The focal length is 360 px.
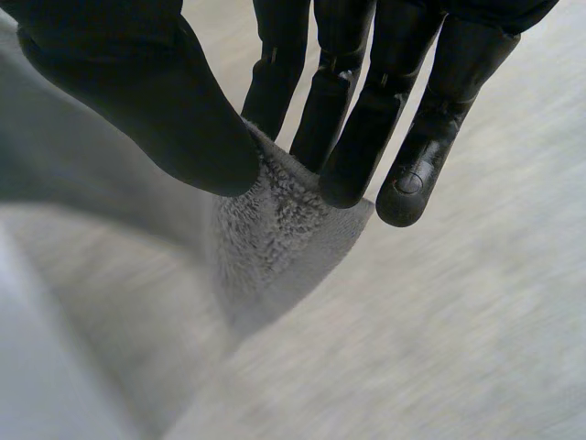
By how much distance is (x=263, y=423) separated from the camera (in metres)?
0.547

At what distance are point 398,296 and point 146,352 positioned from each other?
0.410m

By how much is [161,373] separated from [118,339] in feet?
0.294

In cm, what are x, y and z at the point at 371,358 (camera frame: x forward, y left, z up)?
(55.1, -12.5, -21.7)

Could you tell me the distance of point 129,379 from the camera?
1.862ft

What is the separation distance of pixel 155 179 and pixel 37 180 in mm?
215

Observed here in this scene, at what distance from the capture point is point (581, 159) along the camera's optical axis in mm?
573

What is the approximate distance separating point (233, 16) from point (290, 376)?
2.060 feet

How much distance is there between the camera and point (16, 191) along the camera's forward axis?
0.628m

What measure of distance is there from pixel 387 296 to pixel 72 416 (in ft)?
1.565

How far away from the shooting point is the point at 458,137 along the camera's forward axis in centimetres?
59.5

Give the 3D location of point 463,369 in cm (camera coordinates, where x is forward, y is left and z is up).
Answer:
(53.8, -26.2, -23.0)

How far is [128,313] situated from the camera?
584 millimetres

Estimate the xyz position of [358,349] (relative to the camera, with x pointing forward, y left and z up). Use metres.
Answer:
(0.554, -0.106, -0.204)

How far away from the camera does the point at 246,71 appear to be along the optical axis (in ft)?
2.093

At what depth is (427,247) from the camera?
570mm

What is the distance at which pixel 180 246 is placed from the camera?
0.596 m

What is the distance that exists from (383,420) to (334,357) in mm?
114
